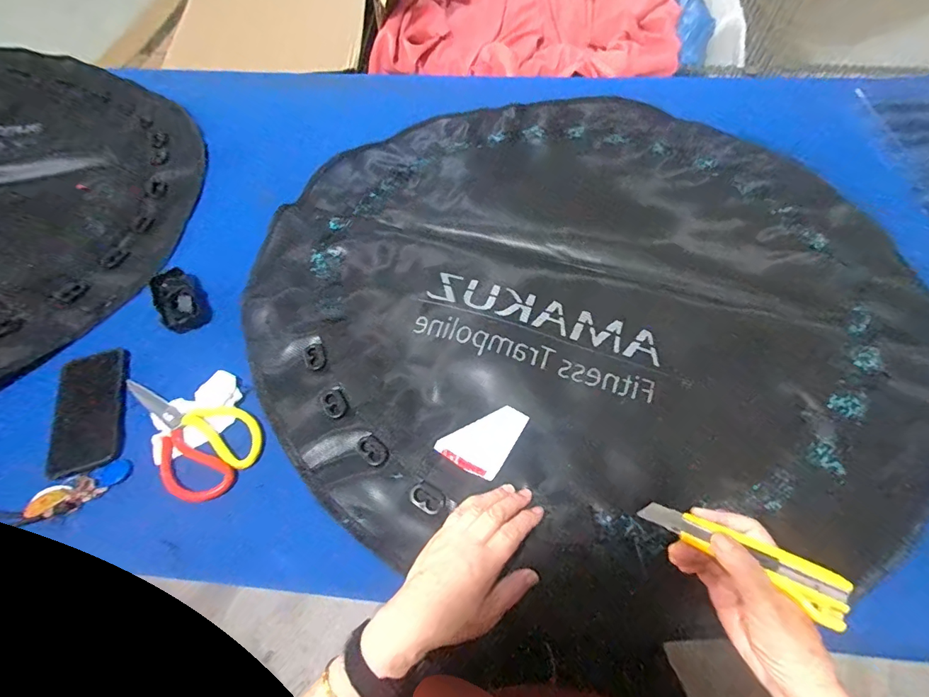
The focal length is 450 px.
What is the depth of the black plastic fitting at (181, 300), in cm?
63.4
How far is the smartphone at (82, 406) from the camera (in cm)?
55.7
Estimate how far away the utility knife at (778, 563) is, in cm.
39.9
